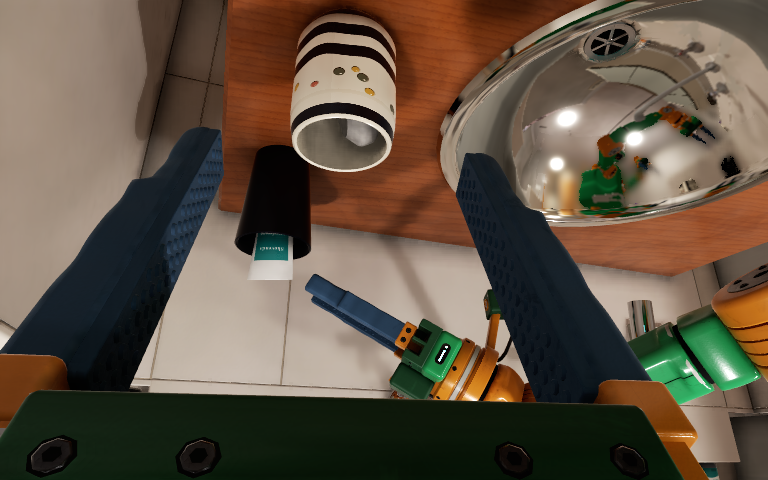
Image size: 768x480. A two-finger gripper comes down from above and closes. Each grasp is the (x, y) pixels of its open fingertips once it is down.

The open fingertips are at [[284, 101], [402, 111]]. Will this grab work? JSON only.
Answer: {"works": true}

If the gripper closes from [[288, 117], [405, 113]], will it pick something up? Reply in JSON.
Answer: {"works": true}

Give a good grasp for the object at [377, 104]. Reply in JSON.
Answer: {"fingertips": [[281, 106], [404, 116]]}

